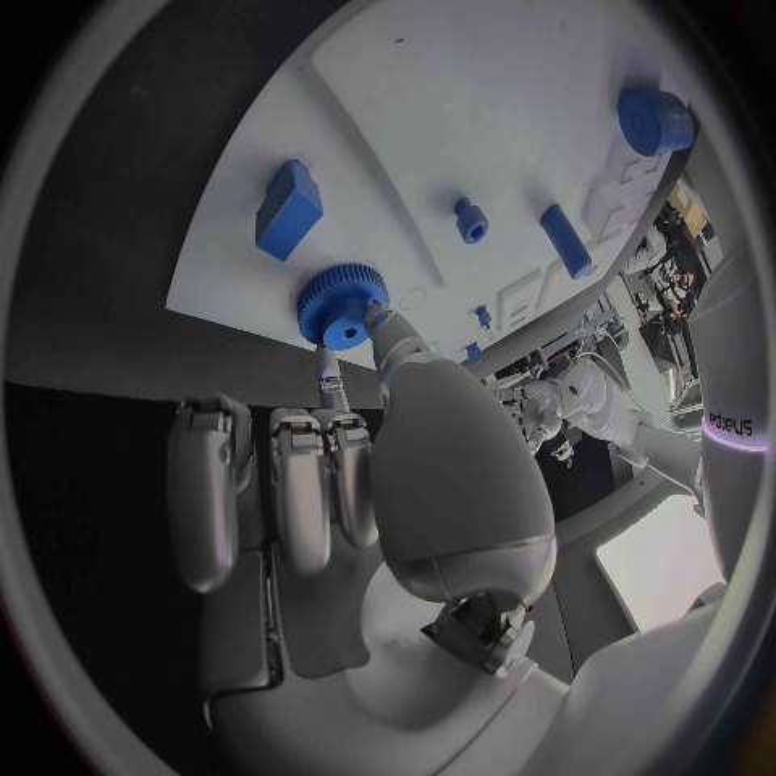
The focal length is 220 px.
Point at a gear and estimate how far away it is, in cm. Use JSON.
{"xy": [341, 306], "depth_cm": 11.7}
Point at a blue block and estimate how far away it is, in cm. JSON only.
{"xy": [288, 209], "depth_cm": 5.2}
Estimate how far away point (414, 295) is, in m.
0.160
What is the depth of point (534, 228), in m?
0.108
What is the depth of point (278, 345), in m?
0.162
